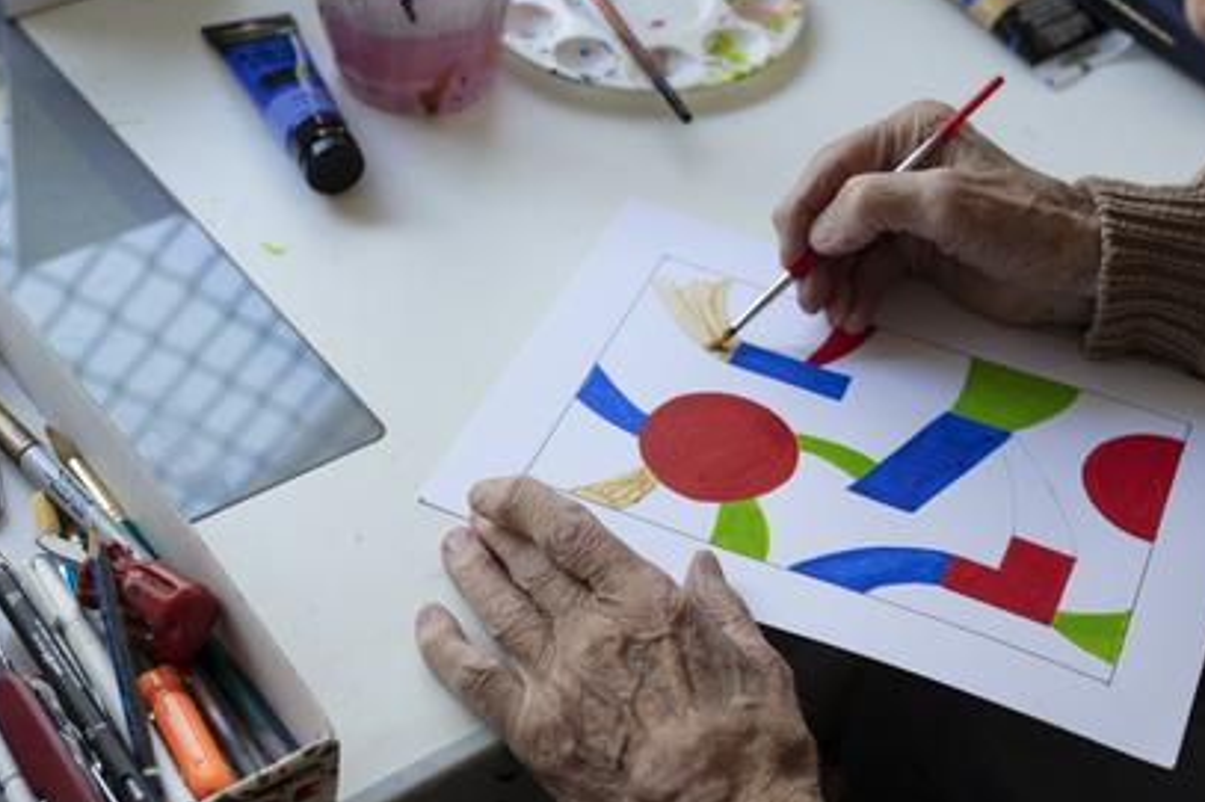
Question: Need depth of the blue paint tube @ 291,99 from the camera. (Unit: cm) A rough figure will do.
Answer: 121

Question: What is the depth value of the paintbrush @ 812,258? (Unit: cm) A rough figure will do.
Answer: 116

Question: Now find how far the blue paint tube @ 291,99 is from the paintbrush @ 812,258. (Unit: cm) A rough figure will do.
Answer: 25

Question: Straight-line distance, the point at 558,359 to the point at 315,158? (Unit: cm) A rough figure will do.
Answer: 15

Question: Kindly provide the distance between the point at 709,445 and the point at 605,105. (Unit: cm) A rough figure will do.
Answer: 23

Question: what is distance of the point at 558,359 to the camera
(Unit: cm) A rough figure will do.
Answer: 113

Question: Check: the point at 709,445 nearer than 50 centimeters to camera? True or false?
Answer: False

